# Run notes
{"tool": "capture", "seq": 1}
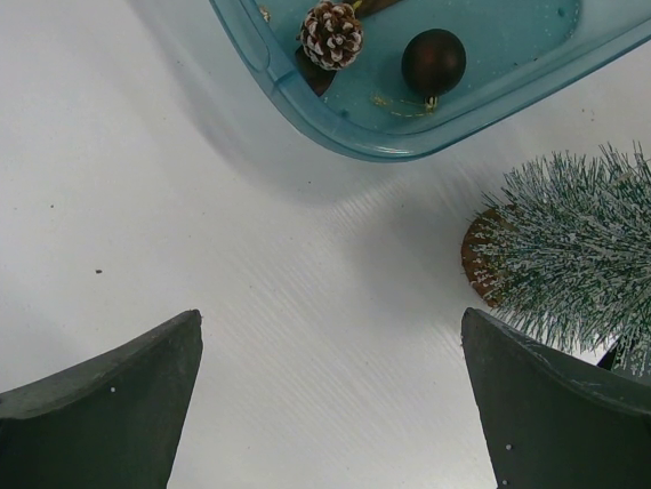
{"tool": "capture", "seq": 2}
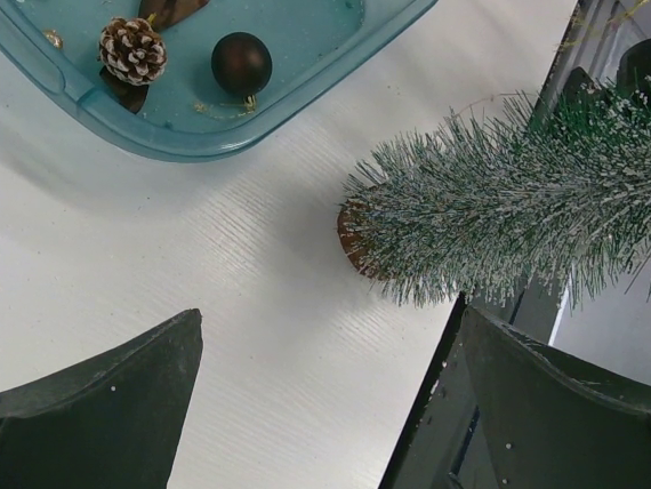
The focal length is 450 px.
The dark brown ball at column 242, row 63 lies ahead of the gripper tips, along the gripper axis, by 25.3 cm.
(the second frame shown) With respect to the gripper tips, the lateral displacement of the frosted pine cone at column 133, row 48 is 13.9 cm to the left.
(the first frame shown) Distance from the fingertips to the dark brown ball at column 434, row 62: 24.6 cm.
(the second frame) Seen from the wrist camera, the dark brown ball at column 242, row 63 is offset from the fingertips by 6.8 cm to the left.
